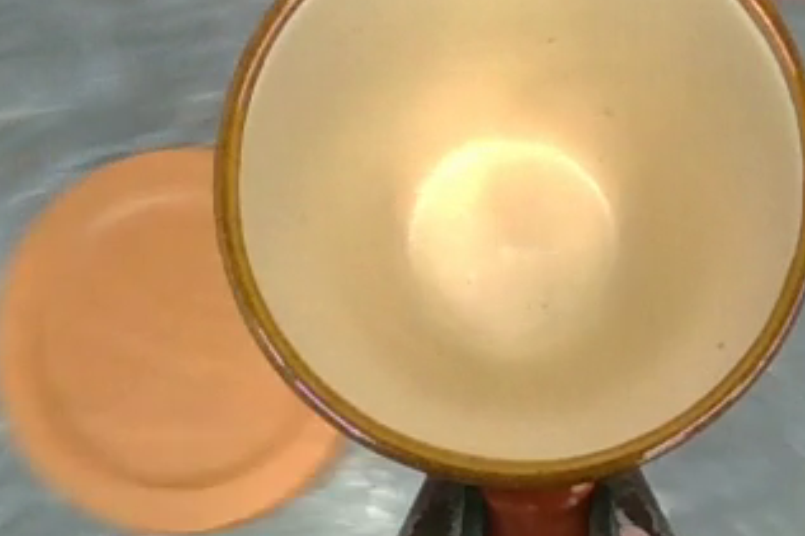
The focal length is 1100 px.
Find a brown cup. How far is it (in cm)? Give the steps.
Pixel: (519, 143)
Opposite edges: (243, 60), (743, 390)
Span in the image = √((743 − 243)² + (390 − 60)²) = 599 px
Real span ≈ 6.3 cm
Depth = focal length × real span ÷ span in the image = 1100 × 6.3 ÷ 599 = 11.6 cm
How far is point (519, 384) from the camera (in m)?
0.123
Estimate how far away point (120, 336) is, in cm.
25.5
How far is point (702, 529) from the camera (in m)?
0.252
